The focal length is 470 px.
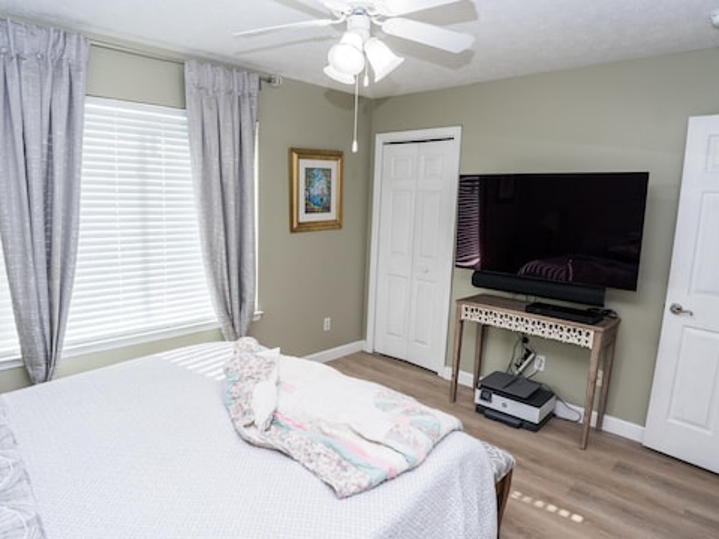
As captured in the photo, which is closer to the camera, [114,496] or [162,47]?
[114,496]

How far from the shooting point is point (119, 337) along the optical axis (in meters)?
2.92

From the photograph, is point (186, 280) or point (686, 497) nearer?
point (686, 497)

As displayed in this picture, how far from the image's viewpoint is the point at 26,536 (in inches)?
46.1

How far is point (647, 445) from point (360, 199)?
2.84m

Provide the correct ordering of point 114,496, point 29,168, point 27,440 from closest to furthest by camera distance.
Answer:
point 114,496 → point 27,440 → point 29,168

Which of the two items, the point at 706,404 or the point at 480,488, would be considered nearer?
the point at 480,488

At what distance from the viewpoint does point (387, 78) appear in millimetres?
3579

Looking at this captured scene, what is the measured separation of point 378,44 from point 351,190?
2573mm

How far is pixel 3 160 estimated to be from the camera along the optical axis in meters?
2.28

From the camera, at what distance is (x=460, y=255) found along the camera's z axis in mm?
3721

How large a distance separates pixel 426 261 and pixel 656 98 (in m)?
1.95

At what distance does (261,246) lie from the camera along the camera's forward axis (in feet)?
11.9

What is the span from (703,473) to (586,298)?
45.9 inches

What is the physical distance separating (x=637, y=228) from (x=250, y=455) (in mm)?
2514

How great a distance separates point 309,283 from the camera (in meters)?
4.07

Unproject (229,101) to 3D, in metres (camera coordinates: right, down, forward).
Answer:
(-0.89, -1.15, 3.16)

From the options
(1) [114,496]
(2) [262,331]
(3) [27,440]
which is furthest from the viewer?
(2) [262,331]

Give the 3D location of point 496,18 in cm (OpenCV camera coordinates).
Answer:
(66, -122, 236)

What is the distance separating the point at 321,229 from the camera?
4083mm

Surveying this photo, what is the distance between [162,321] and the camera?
10.4 feet

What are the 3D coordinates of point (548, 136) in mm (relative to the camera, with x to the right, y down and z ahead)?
(1330, -940, 3478)

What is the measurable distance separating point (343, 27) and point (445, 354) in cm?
274
